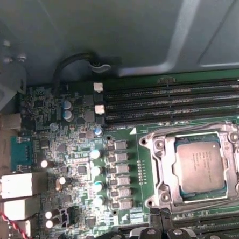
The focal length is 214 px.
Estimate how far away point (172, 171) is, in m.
0.19
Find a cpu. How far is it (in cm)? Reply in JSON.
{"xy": [201, 166], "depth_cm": 18.7}
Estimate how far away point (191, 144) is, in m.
0.19
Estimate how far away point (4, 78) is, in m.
0.14
